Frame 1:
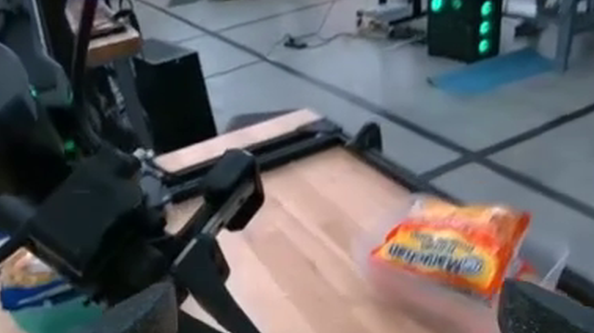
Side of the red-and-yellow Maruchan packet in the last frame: right.
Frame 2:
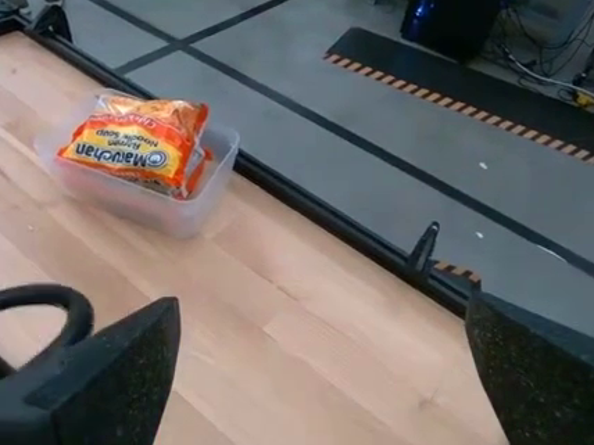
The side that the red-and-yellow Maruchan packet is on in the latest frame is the left.
